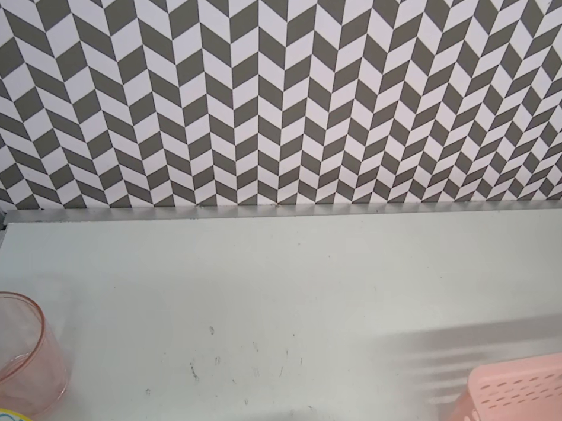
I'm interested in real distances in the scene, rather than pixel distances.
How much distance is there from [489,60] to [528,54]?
41mm

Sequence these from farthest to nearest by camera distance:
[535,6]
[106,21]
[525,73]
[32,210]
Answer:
1. [32,210]
2. [525,73]
3. [535,6]
4. [106,21]

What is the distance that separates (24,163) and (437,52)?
442 millimetres

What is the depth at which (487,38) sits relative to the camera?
0.41 meters

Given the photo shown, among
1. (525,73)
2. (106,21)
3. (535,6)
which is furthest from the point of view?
(525,73)

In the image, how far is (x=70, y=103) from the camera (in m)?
0.41

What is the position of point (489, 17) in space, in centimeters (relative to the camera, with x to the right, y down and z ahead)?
(20.0, -17.0, 40.1)

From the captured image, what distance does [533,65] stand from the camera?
43.9cm

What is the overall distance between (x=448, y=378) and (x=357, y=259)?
0.510 ft

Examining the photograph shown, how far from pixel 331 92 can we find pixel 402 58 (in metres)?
0.07

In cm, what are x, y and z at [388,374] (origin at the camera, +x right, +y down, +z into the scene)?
(10.5, 15.0, 36.5)

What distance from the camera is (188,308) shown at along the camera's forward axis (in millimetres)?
396

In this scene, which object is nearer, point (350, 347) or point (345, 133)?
point (350, 347)

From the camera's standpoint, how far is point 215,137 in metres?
0.45

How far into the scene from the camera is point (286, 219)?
49.1 centimetres

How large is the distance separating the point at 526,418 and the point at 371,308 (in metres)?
0.17

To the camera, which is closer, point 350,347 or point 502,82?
point 350,347

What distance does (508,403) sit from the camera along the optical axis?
32.8 cm

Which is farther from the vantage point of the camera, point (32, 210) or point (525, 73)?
point (32, 210)

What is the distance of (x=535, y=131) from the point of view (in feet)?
1.62

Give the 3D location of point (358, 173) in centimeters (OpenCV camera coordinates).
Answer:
(9.9, -3.9, 50.3)

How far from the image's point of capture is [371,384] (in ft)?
1.17

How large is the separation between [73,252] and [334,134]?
1.020 feet
